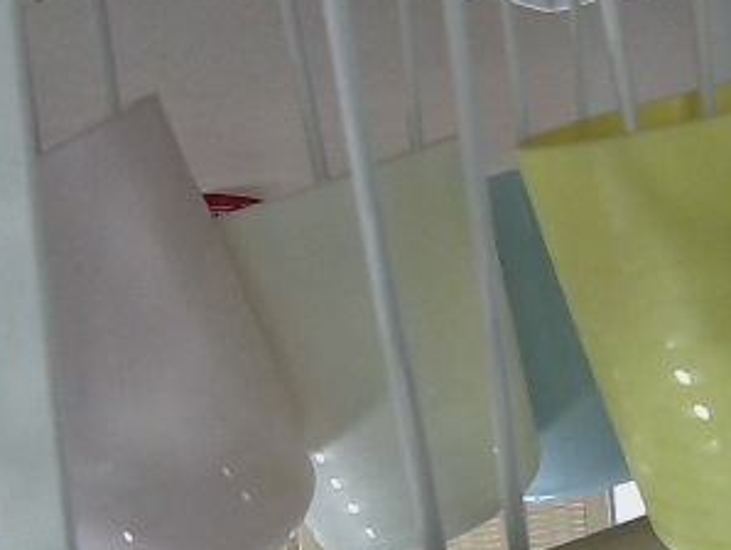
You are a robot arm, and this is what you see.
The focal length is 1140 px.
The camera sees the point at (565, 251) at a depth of 20.2 centimetres.
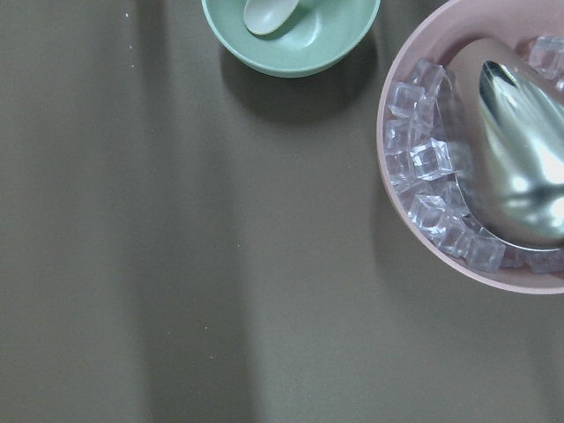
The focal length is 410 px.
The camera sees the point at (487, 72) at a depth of 28.4 centimetres.
